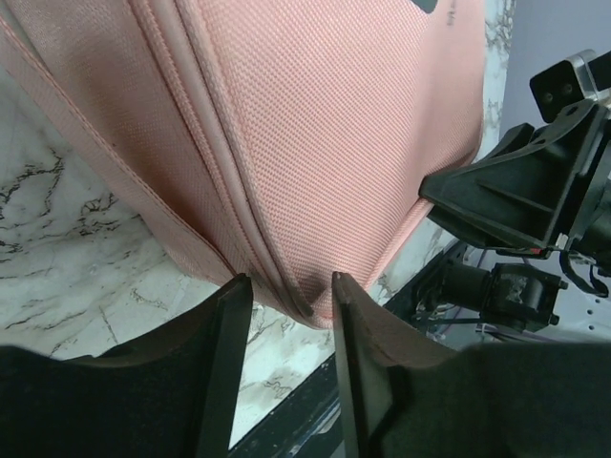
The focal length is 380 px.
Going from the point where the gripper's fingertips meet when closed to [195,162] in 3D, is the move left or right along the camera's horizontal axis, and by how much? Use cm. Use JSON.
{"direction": "left", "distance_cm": 2.7}

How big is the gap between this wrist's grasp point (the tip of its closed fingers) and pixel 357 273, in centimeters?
3.5

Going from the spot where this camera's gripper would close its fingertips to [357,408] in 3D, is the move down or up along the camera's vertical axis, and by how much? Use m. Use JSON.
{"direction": "down", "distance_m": 0.019}

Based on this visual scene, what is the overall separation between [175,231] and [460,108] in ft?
0.591

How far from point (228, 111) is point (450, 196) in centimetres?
16.8

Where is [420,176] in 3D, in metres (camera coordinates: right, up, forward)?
(0.063, 0.033, 0.212)

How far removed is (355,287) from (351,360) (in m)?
0.036

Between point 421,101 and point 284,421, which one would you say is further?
point 284,421

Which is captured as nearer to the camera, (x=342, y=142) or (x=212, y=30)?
(x=212, y=30)

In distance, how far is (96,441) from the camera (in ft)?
0.148

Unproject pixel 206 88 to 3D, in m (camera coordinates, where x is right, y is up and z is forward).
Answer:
(-0.026, 0.037, 0.094)

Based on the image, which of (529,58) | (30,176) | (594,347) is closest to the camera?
(594,347)

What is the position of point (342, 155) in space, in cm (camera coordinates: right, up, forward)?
(1.2, 2.9, 13.9)

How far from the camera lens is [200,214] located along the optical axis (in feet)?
0.430

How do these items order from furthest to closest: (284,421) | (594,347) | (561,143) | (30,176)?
(284,421) → (561,143) → (30,176) → (594,347)

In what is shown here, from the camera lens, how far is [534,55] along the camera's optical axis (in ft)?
2.071

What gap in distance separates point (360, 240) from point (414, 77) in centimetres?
7.7

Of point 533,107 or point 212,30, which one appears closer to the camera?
point 212,30

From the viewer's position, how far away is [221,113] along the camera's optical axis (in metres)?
0.098

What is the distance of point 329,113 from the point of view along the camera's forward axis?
0.128m

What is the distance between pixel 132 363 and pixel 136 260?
14.0 centimetres

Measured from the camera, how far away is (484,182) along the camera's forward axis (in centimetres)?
23.1

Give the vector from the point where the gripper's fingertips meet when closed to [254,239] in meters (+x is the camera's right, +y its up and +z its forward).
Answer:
(-0.010, 0.017, -0.028)

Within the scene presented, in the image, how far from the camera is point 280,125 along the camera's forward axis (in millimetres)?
113

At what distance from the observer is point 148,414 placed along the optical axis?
5.6cm

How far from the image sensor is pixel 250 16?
0.320 ft

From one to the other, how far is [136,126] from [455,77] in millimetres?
171
